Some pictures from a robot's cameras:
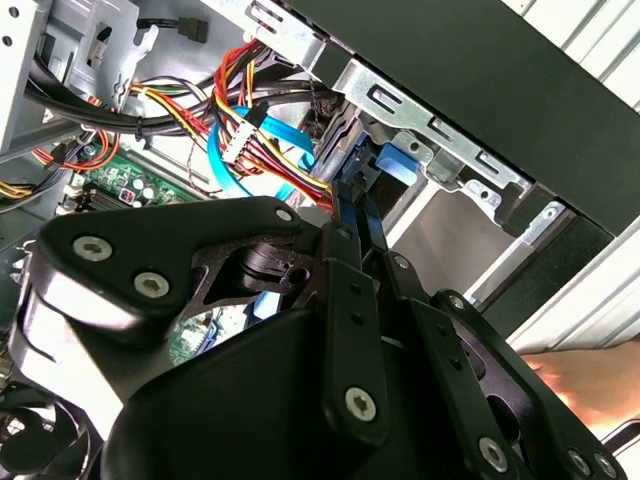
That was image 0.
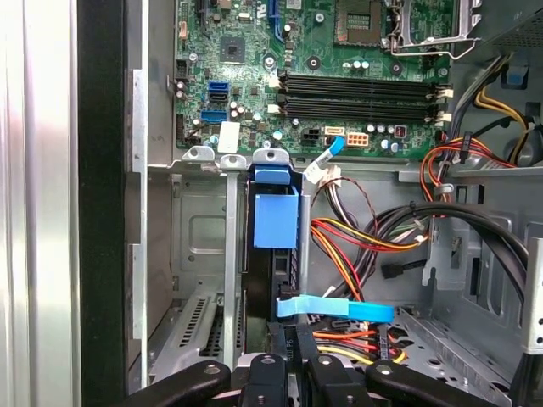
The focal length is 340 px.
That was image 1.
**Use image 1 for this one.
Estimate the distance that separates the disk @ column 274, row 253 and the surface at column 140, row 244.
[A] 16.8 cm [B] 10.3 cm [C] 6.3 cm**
C

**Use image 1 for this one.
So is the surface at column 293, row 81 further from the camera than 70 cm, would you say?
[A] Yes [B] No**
B

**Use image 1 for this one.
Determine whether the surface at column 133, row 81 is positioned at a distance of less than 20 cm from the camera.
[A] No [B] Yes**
B

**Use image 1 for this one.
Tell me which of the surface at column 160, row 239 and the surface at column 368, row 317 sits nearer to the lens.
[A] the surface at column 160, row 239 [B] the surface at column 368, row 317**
B

